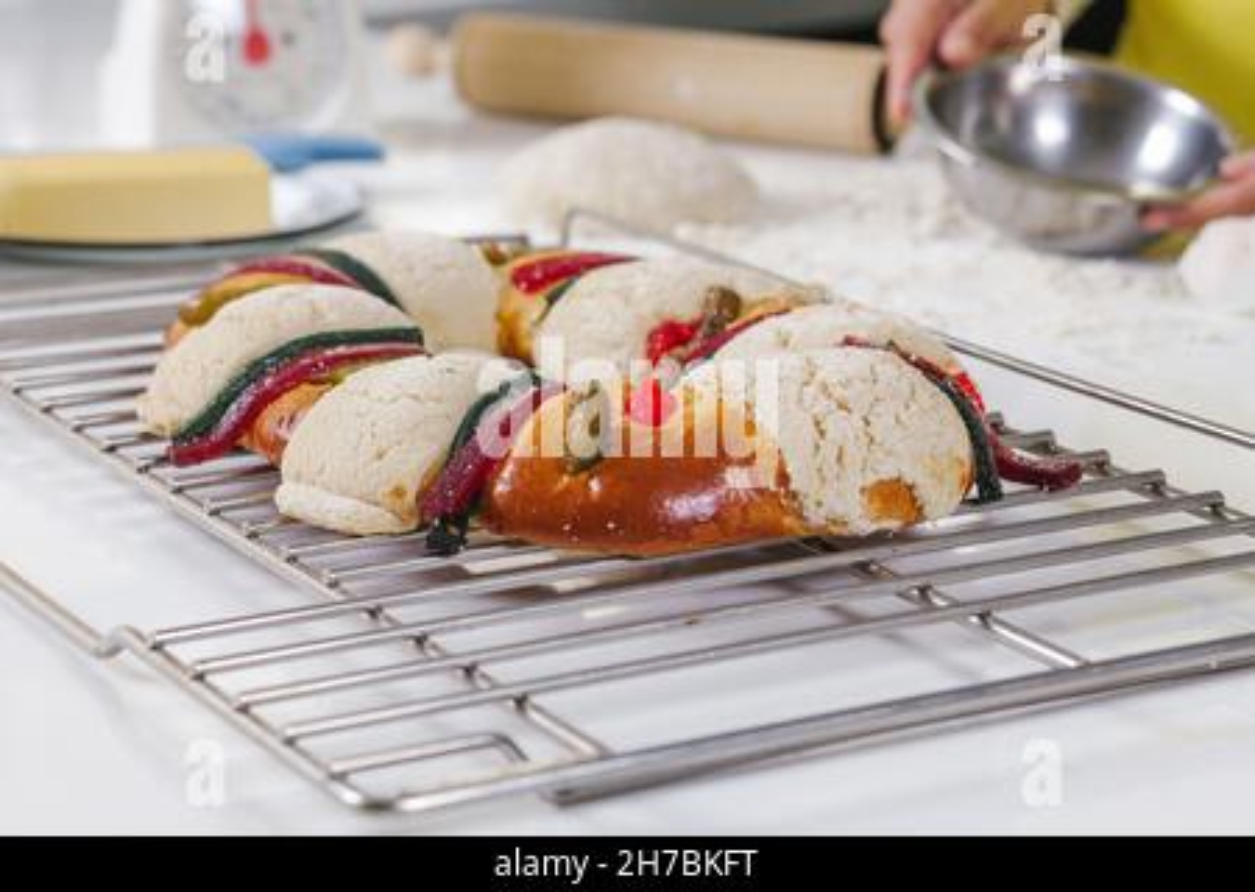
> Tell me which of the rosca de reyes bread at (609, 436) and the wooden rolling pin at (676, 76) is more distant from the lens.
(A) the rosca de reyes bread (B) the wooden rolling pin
(B)
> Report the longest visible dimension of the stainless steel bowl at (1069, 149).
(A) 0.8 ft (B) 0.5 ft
(B)
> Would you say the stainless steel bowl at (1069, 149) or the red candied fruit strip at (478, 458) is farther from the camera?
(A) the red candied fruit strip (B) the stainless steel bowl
(B)
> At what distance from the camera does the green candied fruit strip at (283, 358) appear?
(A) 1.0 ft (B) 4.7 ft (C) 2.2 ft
(B)
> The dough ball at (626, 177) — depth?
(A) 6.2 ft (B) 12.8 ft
(A)
